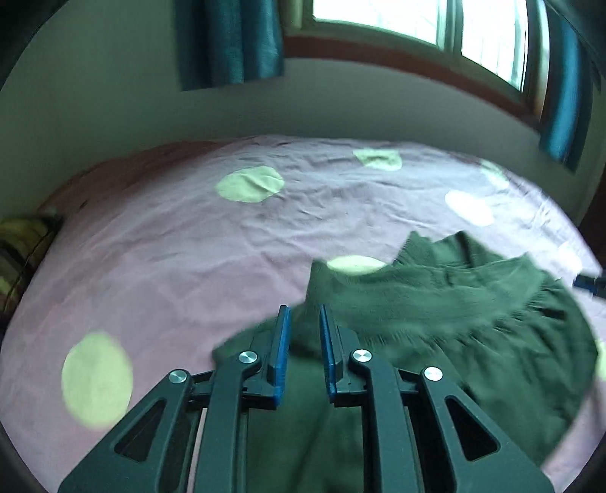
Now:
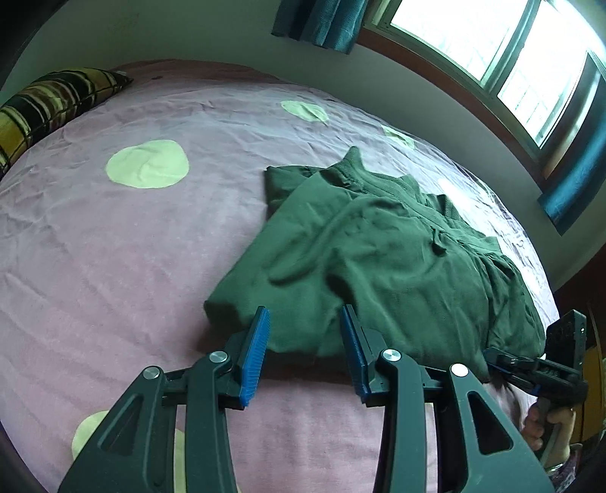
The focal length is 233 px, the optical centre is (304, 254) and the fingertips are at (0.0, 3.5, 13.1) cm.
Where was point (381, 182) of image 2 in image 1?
[378, 300]
